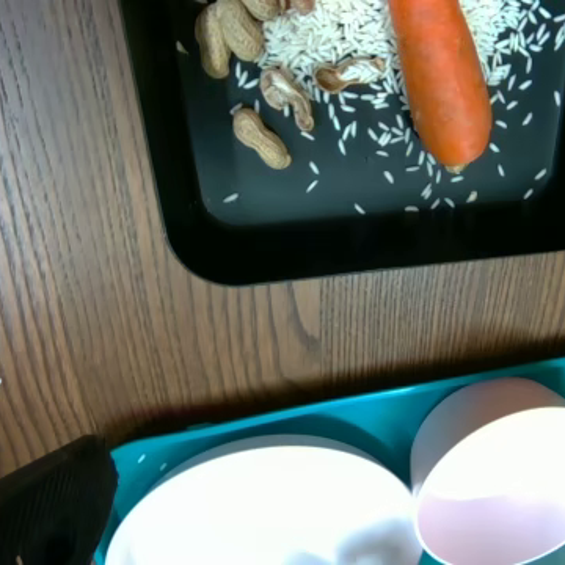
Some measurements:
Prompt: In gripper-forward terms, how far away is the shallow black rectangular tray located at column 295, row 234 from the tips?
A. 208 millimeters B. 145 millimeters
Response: B

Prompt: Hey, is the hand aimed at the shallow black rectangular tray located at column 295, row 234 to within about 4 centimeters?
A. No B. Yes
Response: B

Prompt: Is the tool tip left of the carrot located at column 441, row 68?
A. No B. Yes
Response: B

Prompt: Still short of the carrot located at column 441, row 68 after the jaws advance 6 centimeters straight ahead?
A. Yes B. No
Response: A

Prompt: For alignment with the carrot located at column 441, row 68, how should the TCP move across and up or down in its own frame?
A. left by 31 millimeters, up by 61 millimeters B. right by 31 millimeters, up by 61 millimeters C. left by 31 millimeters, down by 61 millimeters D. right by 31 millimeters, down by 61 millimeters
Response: B

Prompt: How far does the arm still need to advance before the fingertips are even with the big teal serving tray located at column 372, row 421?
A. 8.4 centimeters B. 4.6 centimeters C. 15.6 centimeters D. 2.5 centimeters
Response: C

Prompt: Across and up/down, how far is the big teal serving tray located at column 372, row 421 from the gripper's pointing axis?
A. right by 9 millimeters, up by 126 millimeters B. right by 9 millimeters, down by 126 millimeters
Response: B

